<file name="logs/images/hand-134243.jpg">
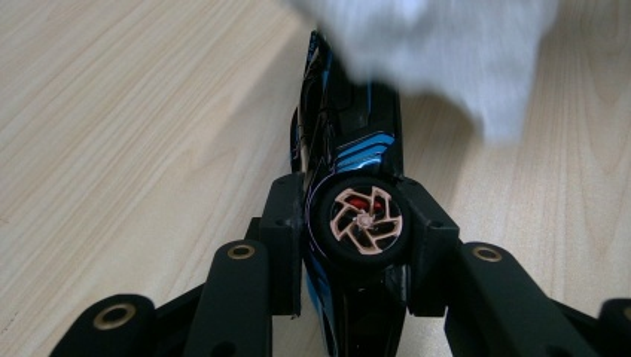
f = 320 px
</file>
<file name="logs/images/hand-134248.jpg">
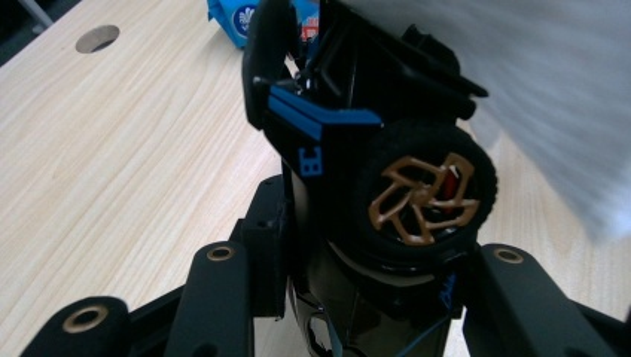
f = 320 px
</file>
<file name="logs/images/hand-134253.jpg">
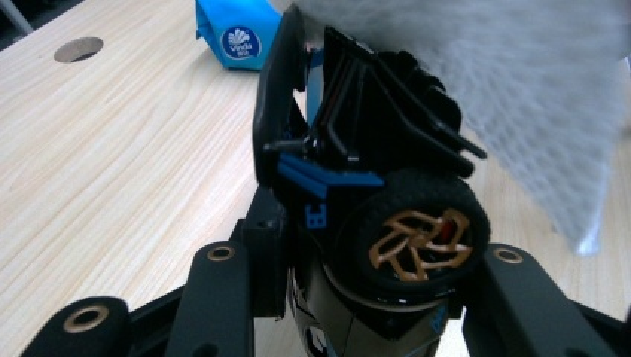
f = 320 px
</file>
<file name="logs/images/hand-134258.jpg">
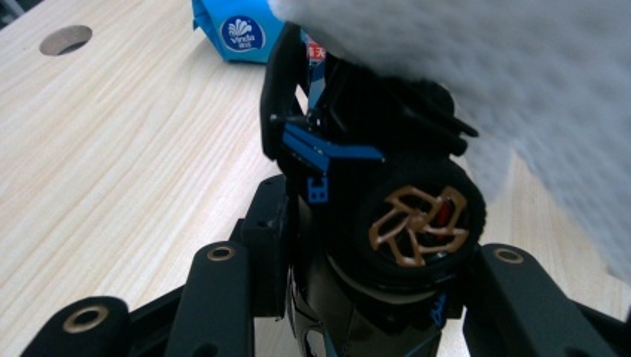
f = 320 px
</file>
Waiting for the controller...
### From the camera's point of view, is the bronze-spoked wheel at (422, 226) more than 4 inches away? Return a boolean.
False

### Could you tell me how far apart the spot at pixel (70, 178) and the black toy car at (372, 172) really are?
About 9.5 inches.

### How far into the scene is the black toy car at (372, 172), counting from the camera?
The camera is 2.5 inches from the black toy car at (372, 172).

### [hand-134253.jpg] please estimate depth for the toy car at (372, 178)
Close to 2.4 inches.

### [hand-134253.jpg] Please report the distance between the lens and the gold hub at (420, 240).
2.6 inches or so.

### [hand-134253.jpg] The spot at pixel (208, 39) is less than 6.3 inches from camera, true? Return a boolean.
False

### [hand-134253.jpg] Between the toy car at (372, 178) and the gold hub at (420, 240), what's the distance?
About 0.6 inches, straight-line.

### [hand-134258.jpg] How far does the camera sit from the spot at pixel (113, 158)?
Approximately 9.1 inches.

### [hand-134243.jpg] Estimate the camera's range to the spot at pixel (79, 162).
The spot at pixel (79, 162) sits about 6.6 inches away.

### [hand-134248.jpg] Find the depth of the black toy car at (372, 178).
Roughly 2.4 inches.

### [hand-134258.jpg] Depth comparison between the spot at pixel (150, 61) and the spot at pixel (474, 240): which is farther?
The spot at pixel (150, 61) lies farther out.

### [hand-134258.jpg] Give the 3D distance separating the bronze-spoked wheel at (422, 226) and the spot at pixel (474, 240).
About 0.5 inches, straight-line.

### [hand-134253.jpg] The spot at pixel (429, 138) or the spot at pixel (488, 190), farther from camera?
The spot at pixel (488, 190), I'd say.

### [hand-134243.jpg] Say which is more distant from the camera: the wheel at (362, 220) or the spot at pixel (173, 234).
I think the spot at pixel (173, 234).

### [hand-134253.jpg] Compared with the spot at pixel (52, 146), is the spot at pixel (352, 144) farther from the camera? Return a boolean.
False

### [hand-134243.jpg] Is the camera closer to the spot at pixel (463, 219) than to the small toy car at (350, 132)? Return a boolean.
False

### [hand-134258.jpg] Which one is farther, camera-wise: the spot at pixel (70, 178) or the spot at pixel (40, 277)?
It's the spot at pixel (70, 178).

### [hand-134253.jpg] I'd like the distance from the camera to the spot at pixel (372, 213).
2.4 inches.

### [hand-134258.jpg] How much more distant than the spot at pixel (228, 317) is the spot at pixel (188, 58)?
That's about 9.2 inches.

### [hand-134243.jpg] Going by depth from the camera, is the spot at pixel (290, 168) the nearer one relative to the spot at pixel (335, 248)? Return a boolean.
False

